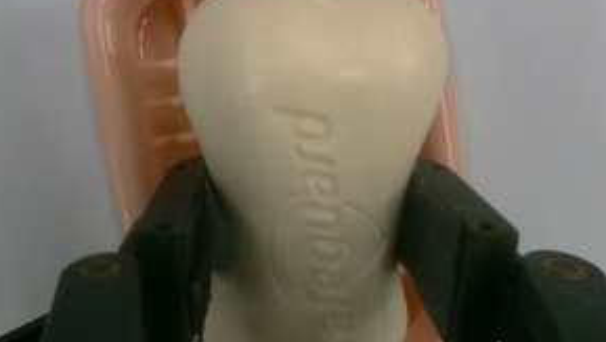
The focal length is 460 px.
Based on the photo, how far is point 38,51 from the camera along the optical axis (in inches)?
4.73

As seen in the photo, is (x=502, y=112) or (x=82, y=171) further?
(x=502, y=112)

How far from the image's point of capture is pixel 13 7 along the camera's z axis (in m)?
0.12

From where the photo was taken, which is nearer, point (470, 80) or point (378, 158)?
point (378, 158)

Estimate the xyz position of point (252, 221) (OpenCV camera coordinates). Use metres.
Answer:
(-0.010, 0.009, 0.085)

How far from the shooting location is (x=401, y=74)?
0.08 meters

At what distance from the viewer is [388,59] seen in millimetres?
79

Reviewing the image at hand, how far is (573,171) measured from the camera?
16.6 centimetres

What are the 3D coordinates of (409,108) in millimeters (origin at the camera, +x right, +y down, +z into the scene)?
(19, -11, 83)

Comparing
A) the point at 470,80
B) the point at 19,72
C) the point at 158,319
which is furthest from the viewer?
the point at 470,80

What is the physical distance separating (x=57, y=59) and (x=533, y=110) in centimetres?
15.1

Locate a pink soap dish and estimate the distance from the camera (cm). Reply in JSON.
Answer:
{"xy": [114, 55], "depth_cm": 10.1}

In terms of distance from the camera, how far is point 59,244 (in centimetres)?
12.9

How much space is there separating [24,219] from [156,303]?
80 mm

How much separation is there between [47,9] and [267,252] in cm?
9.4

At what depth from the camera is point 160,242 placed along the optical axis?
7.0cm

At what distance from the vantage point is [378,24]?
0.08 m
